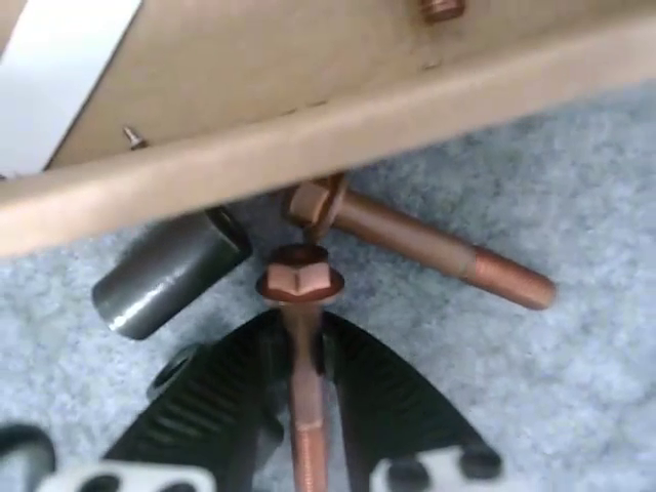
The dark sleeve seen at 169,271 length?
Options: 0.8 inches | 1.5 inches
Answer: 1.5 inches
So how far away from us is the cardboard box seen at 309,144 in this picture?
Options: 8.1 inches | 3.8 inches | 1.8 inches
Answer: 1.8 inches
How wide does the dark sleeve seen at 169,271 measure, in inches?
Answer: 0.7 inches
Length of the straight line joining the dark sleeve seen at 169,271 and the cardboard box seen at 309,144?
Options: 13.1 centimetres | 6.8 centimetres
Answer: 6.8 centimetres
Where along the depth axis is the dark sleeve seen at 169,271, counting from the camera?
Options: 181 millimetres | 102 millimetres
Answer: 102 millimetres
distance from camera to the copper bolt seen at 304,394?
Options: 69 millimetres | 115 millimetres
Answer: 115 millimetres
